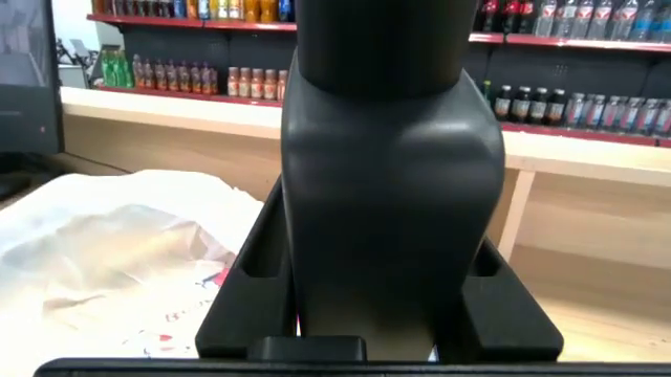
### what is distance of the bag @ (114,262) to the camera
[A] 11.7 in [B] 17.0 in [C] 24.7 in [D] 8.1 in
B

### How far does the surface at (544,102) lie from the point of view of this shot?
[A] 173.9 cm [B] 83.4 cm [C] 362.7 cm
A

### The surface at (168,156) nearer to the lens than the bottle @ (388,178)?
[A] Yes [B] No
B

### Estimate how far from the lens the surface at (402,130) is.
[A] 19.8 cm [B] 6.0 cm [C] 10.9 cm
B

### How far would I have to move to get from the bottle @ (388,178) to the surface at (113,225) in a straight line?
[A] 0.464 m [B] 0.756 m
A

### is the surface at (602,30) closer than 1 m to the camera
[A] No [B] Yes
A

